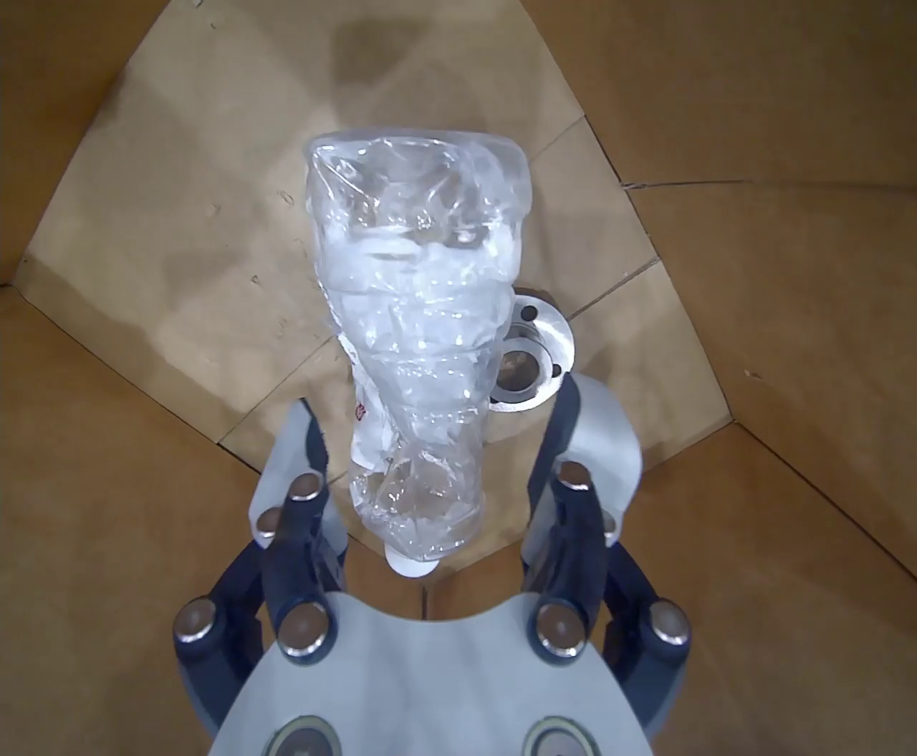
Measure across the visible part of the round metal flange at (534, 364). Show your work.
Actual size ≈ 4.9 cm
Edges: (524, 409), (550, 304)
Apparent size = √((550 − 524)² + (409 − 304)²) = 108 px
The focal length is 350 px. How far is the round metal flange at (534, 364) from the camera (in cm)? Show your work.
Depth = focal length × actual size ÷ apparent size = 350 × 4.9 ÷ 108 = 15.9 cm
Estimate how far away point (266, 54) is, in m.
0.106
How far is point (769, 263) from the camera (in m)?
0.083
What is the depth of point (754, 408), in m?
0.149
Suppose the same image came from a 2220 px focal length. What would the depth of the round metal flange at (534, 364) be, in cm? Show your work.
Depth = focal length × actual size ÷ apparent size = 2220 × 4.9 ÷ 108 = 100.7 cm
